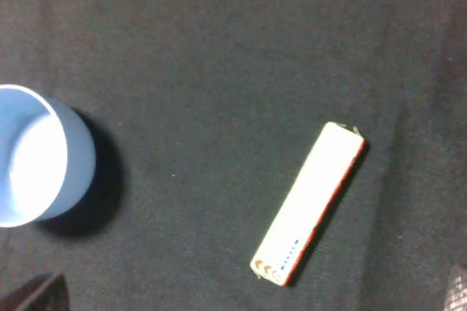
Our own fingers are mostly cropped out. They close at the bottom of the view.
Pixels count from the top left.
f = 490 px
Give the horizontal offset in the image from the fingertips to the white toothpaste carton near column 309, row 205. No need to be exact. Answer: That's 6cm to the right.
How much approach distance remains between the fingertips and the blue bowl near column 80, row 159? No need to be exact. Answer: The blue bowl near column 80, row 159 is 28cm ahead.
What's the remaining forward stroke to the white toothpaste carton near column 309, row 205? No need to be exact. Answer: 23cm more.
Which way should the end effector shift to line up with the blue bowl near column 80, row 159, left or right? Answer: Left, that's it.
